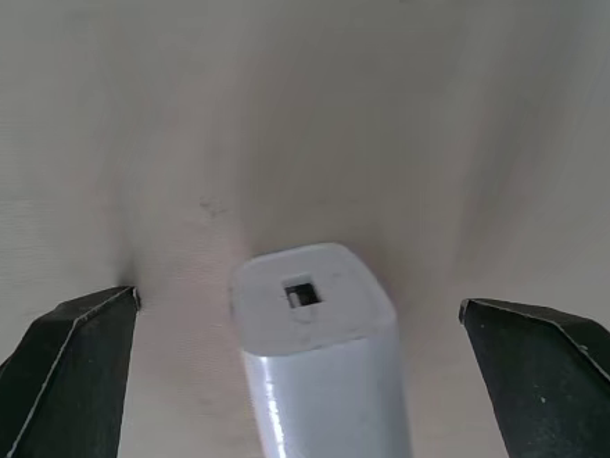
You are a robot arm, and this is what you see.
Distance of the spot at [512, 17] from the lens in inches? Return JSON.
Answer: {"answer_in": 4.0}
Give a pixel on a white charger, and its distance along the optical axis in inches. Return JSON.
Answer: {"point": [325, 389], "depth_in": 3.0}
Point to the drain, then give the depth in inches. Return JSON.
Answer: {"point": null, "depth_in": null}
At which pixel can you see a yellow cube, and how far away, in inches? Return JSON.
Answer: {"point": null, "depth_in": null}
